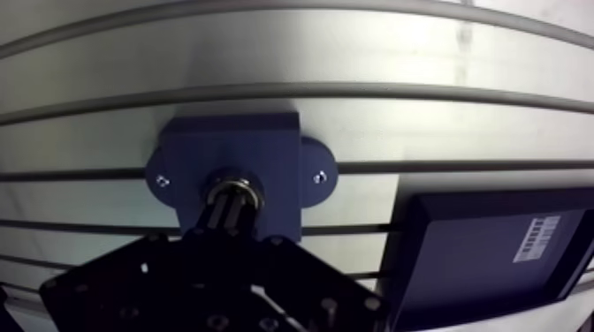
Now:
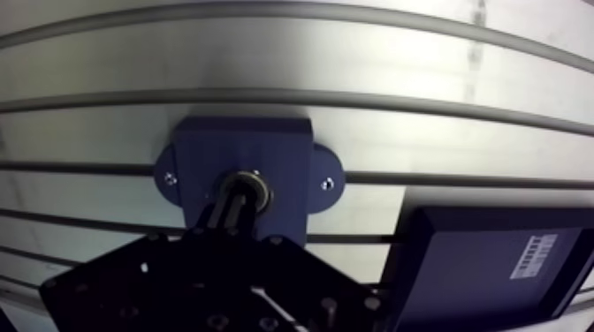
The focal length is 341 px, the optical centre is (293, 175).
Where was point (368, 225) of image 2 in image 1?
[363, 215]
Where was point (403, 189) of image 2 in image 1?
[397, 177]
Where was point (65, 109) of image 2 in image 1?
[54, 118]
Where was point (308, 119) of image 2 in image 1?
[296, 112]
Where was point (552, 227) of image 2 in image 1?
[554, 210]
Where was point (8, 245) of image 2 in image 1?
[12, 254]
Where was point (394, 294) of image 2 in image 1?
[394, 283]
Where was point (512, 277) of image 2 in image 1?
[515, 260]
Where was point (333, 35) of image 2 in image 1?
[314, 25]
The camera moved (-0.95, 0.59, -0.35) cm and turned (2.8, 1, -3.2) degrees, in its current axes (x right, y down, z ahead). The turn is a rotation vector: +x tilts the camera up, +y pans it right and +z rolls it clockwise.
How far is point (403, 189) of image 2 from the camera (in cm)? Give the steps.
Match in image 1: (397, 177)
Lens distortion: small
Corrected for the turn = (397, 177) rotated by (-2.8, -1, 3.2) degrees = (390, 199)
Shift in x = 390 - 403 = -13 px
Pixels from centre = 390 - 293 = 97 px
Depth = (focal length * move right - pixels from centre * move ahead) / shift = (341 * (-0.95) - 97 * (-0.35)) / (-13) = (-323.95 - (-33.95)) / (-13) = -290 / (-13) = 22.3 cm
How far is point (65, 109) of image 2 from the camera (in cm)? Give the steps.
Match in image 1: (54, 118)
Lens distortion: too large to triangulate
Depth ≈ 18.8 cm
